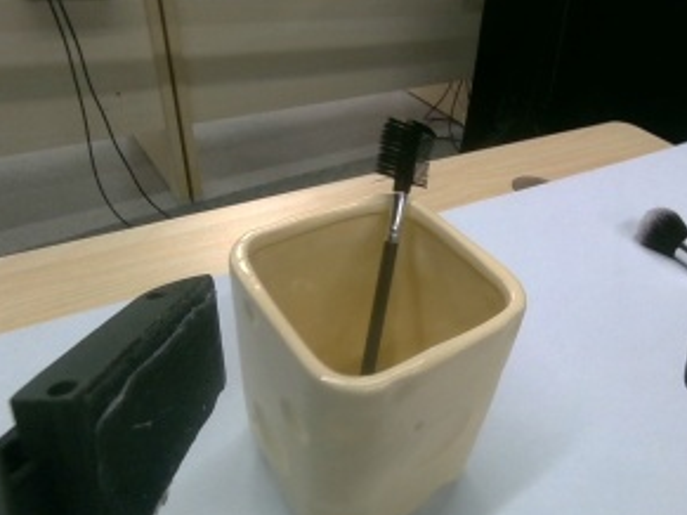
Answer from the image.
Compute the depth of the spot at pixel (494, 438) in camera coordinates. (Unit: meters)
I'd say 0.24 meters.

How far is it from the spot at pixel (494, 438) over to the spot at pixel (674, 114) (meters)?
They're about 1.12 meters apart.

please estimate depth for the spot at pixel (194, 102)
(Unit: meters)
It's roughly 1.39 meters from the lens.

